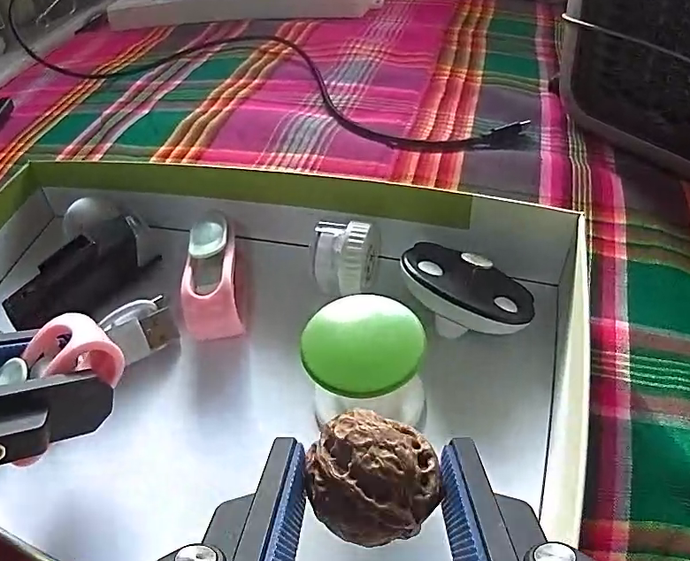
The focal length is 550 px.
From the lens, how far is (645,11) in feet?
0.634

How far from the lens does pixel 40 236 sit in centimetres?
23.5

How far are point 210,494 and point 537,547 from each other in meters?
0.100

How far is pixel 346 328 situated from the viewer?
0.143 meters

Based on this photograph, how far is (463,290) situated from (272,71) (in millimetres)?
232

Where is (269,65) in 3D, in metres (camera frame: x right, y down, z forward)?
(-0.050, -0.142, 0.337)

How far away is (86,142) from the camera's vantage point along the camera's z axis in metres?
0.297

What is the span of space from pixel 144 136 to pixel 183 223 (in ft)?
0.330

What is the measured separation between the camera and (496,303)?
0.533ft

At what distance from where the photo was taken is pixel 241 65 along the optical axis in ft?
1.124

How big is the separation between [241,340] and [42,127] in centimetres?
25.6

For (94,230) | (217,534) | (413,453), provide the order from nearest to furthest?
(217,534) < (413,453) < (94,230)

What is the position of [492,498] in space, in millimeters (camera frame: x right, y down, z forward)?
(27, 39, 91)

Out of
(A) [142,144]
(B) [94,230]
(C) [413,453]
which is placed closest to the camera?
(C) [413,453]

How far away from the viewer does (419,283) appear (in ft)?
0.524

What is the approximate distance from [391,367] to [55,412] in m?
0.087

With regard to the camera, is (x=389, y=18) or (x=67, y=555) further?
(x=389, y=18)

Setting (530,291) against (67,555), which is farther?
(530,291)

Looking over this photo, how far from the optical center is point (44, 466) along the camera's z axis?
6.00 inches

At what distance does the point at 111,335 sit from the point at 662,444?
7.16 inches

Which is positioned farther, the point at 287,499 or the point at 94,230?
the point at 94,230

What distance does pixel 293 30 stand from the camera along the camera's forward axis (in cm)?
38.1

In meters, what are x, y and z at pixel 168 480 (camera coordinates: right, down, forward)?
(-0.053, 0.059, 0.148)
